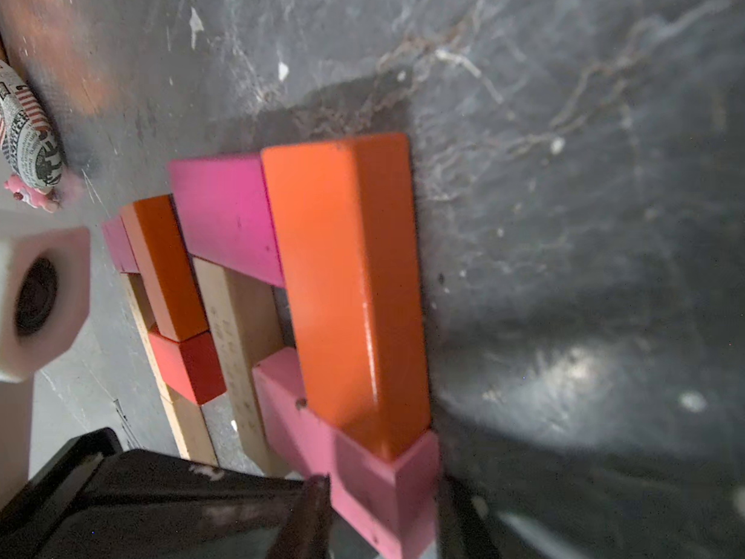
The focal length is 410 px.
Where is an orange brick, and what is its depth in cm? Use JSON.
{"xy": [339, 186], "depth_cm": 7.1}
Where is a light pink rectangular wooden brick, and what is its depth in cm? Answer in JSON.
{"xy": [383, 493], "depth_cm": 9.0}
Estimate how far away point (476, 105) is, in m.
0.067
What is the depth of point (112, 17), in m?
0.171
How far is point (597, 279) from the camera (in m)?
0.061
